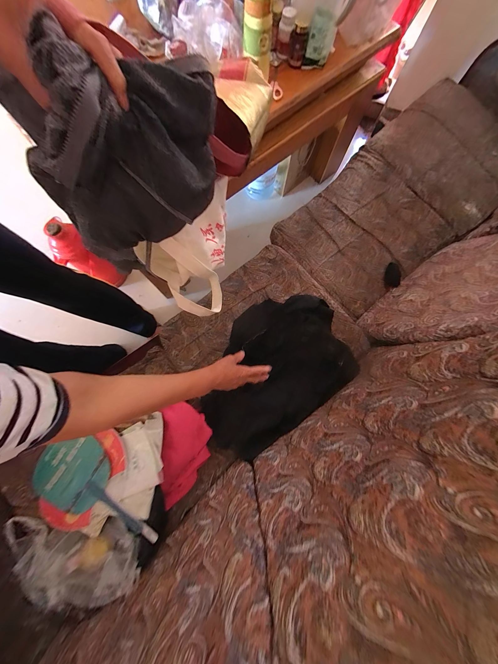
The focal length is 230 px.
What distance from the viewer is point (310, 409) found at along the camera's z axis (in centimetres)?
62.0

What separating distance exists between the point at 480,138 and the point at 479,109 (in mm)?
113

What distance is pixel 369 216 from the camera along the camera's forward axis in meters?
0.800

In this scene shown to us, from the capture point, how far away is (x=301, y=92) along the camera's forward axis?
732mm

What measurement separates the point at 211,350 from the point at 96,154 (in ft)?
1.690

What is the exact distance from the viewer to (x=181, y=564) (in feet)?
1.381

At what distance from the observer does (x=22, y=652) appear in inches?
15.96

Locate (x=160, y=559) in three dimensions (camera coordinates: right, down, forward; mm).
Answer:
(-186, 479, 482)

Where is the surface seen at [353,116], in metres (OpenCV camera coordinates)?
(0.595, -1.226, 1.299)

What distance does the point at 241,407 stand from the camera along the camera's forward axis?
0.629 m

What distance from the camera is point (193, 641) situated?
0.841 feet

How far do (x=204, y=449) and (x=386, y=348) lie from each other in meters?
0.568

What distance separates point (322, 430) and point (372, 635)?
0.322m

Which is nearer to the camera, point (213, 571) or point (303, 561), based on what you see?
point (303, 561)

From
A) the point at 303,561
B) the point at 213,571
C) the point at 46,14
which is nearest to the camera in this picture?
the point at 46,14

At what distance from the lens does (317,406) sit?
621 millimetres

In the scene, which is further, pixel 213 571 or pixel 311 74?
pixel 311 74

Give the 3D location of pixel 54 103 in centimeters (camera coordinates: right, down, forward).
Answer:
(-17.2, -20.3, 20.3)

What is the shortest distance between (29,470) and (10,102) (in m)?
0.725

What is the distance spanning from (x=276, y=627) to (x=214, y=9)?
1189 millimetres

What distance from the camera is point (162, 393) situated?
15.07 inches

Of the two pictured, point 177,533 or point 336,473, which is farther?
point 177,533

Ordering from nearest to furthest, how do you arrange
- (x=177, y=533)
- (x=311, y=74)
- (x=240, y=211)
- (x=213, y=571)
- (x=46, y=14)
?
1. (x=46, y=14)
2. (x=213, y=571)
3. (x=177, y=533)
4. (x=311, y=74)
5. (x=240, y=211)
